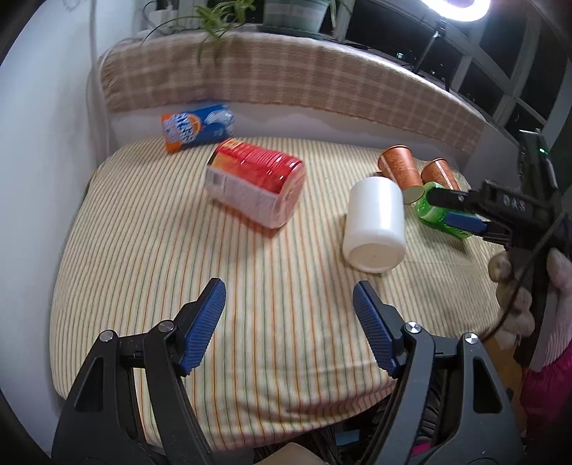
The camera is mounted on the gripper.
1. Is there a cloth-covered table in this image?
Yes
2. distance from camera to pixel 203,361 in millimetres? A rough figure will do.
158
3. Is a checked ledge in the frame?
Yes
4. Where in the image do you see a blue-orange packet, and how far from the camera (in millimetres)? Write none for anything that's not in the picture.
196,127, 304 mm
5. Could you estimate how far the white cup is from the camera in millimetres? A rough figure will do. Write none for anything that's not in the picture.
204
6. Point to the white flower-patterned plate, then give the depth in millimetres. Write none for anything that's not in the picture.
none
